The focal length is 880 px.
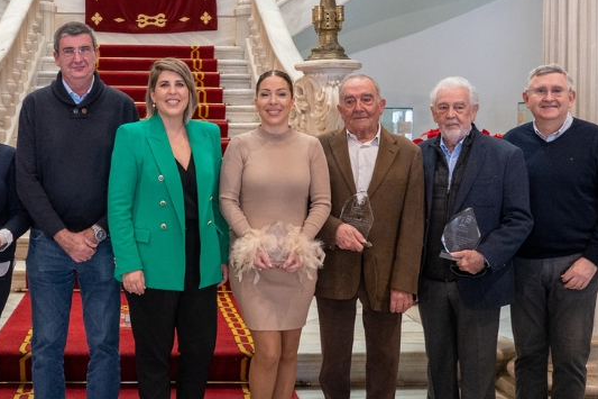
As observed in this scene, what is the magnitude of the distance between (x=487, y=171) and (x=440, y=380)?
0.88m

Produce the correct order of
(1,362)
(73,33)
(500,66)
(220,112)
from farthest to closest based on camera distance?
(500,66)
(220,112)
(1,362)
(73,33)

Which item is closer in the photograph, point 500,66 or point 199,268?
point 199,268

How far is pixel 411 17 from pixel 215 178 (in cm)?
630

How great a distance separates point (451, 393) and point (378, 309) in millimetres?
532

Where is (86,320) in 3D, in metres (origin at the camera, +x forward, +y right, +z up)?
(3.29, -0.81, -0.46)

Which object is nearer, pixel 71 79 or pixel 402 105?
pixel 71 79

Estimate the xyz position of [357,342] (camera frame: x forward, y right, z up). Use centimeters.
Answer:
(458, 28, -72)

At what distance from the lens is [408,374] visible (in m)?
4.29

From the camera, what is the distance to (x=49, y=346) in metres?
3.22

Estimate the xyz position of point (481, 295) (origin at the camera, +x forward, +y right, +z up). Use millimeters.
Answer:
(3485, 681, -357)

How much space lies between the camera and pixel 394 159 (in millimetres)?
3400

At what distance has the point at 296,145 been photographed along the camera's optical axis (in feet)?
10.6

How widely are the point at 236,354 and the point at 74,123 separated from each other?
4.89 ft

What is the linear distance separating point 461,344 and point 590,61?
1401 millimetres

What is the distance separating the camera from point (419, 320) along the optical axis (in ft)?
16.6

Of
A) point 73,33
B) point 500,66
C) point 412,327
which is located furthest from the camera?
point 500,66

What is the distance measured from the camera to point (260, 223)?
321cm

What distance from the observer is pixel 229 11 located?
9.97 meters

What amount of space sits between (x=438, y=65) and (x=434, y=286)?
639 centimetres

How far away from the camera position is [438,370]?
366 centimetres

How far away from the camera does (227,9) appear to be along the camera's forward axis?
9.97 metres

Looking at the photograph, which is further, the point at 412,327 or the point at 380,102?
the point at 412,327
